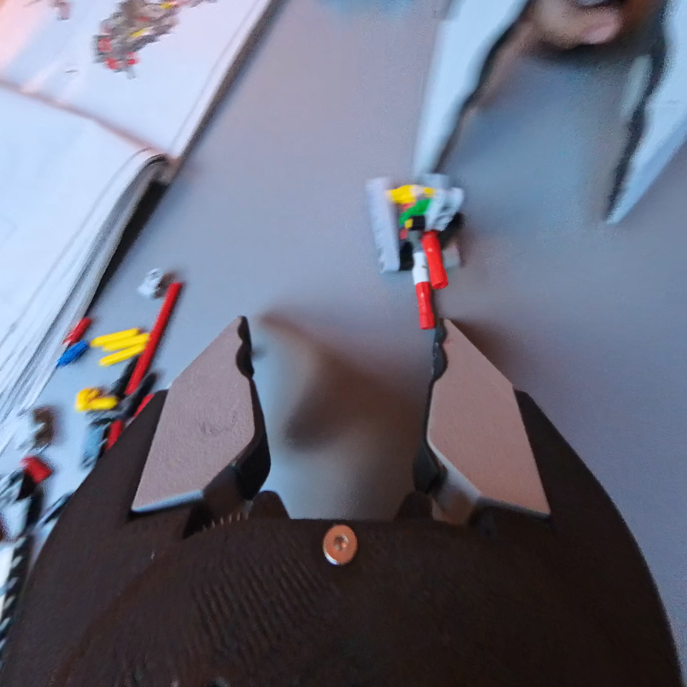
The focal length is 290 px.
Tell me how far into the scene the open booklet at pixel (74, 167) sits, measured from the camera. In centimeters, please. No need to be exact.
16
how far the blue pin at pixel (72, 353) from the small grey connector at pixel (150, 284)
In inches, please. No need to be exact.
2
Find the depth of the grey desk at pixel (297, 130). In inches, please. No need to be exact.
7
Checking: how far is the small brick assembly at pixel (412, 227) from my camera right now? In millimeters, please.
145
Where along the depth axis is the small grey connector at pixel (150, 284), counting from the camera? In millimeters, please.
157
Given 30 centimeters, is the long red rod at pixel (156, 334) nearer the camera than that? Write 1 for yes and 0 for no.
1
